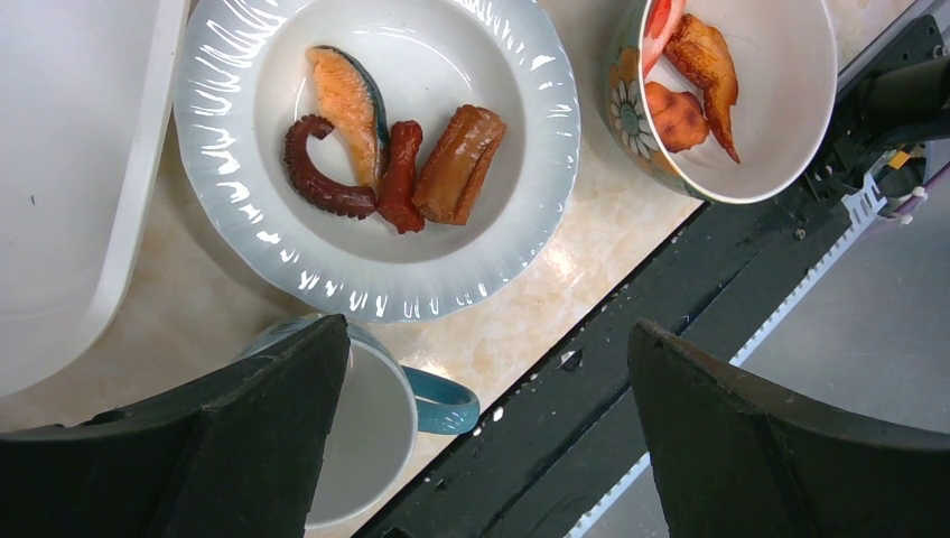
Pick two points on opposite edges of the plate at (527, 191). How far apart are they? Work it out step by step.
True span ≈ 20.6 cm
Edges: (183, 161), (578, 161)
Apparent span = 578 - 183 = 395 px
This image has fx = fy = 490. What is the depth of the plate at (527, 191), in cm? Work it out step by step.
Distance from the camera = focal length * true span / apparent span = 490 * 20.6 / 395 = 25.6 cm
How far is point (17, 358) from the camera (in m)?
0.23
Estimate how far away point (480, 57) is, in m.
0.28
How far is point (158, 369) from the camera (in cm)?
26.0
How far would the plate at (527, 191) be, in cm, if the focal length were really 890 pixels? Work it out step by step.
Distance from the camera = focal length * true span / apparent span = 890 * 20.6 / 395 = 46.4 cm
